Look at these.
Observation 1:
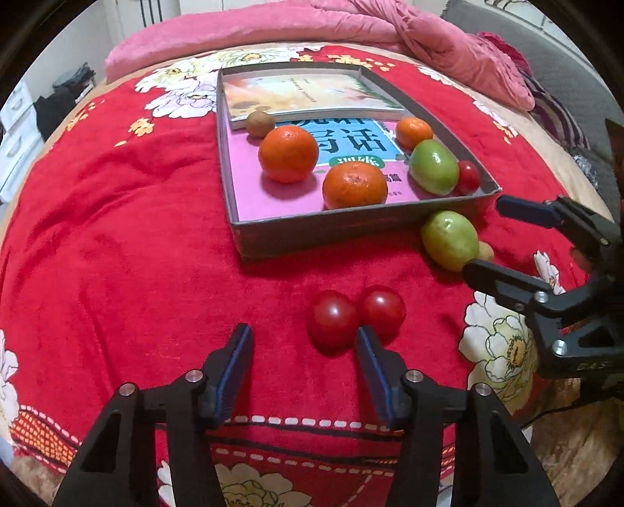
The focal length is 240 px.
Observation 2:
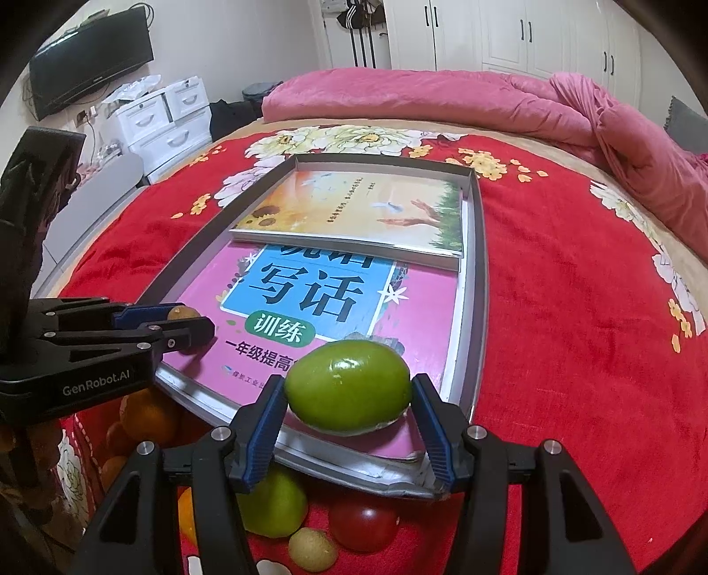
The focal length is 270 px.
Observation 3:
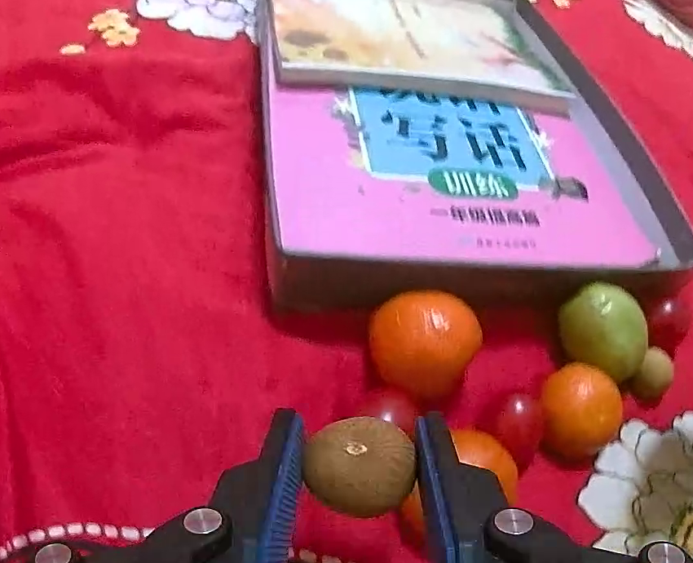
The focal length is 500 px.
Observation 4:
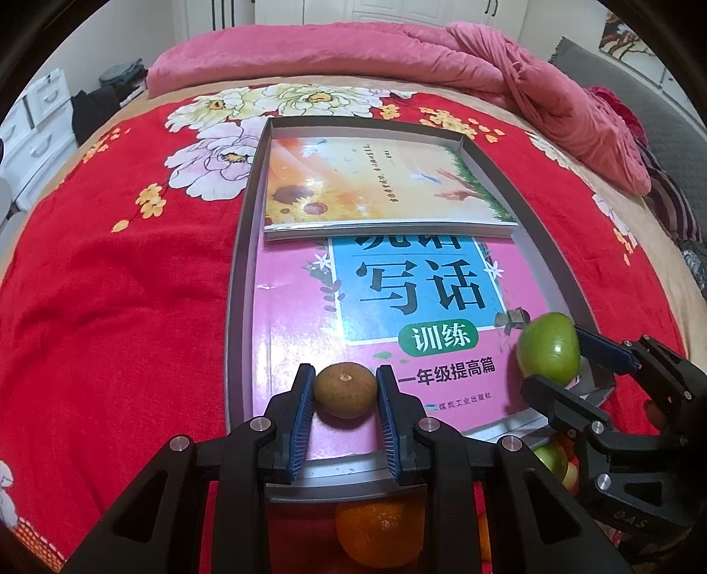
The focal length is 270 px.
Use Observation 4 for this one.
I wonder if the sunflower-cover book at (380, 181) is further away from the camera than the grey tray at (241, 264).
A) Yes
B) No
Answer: A) Yes
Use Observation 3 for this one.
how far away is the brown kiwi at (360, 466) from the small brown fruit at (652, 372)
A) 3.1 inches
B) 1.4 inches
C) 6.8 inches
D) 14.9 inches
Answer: C) 6.8 inches
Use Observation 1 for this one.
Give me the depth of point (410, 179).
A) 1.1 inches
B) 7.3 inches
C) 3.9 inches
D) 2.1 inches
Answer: B) 7.3 inches
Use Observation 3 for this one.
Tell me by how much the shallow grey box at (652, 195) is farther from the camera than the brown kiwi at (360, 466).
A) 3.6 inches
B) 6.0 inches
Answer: B) 6.0 inches
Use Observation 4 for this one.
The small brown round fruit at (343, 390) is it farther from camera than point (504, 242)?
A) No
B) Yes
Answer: A) No
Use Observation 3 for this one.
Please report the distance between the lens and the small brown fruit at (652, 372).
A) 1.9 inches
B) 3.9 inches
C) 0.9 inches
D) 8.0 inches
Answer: D) 8.0 inches
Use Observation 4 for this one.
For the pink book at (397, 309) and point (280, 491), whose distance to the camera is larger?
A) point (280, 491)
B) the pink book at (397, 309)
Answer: B) the pink book at (397, 309)
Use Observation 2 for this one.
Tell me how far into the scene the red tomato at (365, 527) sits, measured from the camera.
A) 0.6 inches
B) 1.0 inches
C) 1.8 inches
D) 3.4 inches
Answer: D) 3.4 inches
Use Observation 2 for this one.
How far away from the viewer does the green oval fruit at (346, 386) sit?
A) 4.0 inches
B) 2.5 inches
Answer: A) 4.0 inches
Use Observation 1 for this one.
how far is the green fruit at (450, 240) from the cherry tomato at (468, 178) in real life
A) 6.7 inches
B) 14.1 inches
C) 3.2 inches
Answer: C) 3.2 inches
